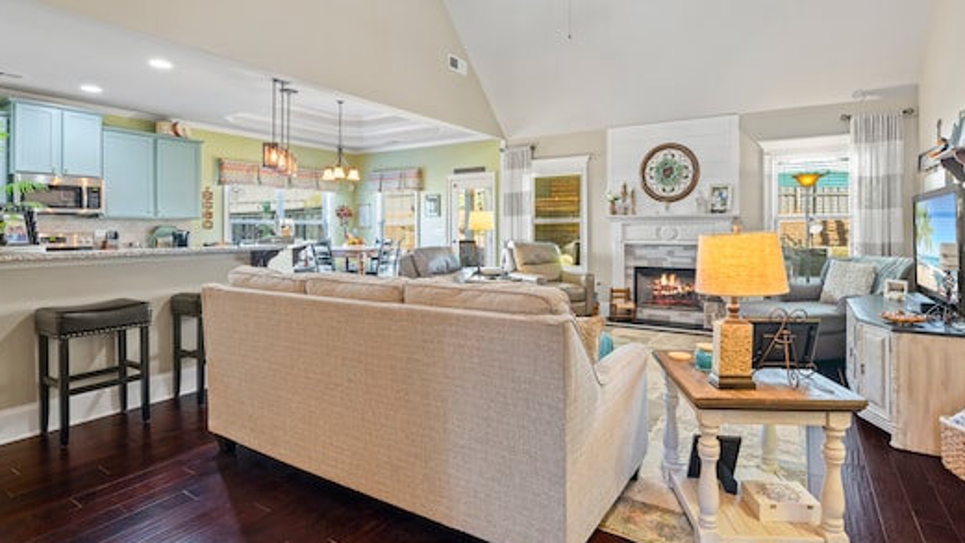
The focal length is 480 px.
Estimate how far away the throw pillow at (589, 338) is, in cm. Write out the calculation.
Endpoints: (588, 316), (592, 363)
Physical span ≈ 20.2 cm
Span in the image = √((592 - 588)² + (363 - 316)²) = 47 px
Distance from the camera = focal length × physical span / span in the image = 480 × 20.2 / 47 = 206.3 cm
